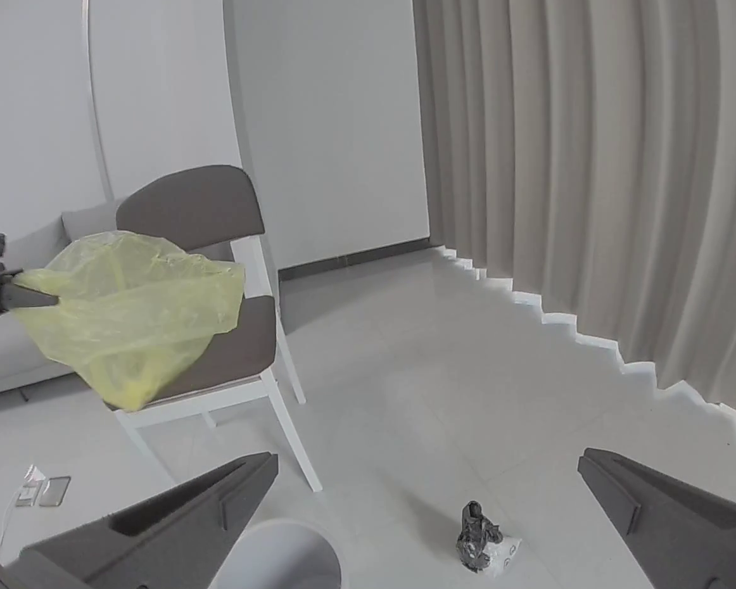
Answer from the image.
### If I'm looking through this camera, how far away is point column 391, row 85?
1.96 m

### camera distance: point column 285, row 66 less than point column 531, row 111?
no

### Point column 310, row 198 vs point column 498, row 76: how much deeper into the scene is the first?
0.84 m

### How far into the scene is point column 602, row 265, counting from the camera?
1.00 m

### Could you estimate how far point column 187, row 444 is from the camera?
1.02 m

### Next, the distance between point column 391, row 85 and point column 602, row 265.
1.75 m

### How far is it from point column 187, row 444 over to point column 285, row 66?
2.03 m

